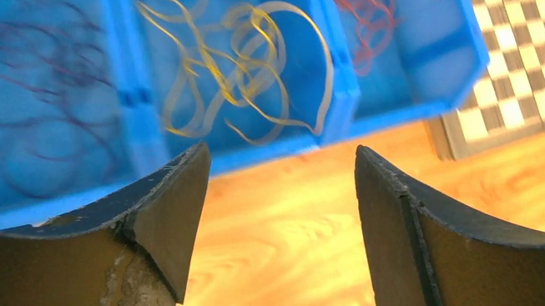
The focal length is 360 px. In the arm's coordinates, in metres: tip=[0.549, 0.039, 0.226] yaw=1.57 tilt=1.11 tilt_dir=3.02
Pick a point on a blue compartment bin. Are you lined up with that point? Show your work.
Blue compartment bin: at (416, 85)
Where the gripper would land if it went straight down: (232, 167)
Offset right in the picture ≈ 0.213 m
Offset up in the picture ≈ 0.099 m
Picture right, in the arm's axes = (cos(yaw), sin(yaw)) = (cos(1.57), sin(1.57)) = (0.001, 1.000)
Picture up, in the arm's axes = (-sin(yaw), cos(yaw)) = (-1.000, 0.001)
Move = offset right × picture right + offset up × picture up = 0.213 × (0.001, 1.000) + 0.099 × (-1.000, 0.001) = (-0.099, 0.213) m
Target = tip + move = (0.549, 0.039) + (-0.099, 0.213) = (0.450, 0.252) m
Distance to move = √((-0.099)² + 0.213²) = 0.235 m
Lined up (within 0.02 m)? 0.235 ≥ 0.02, so no
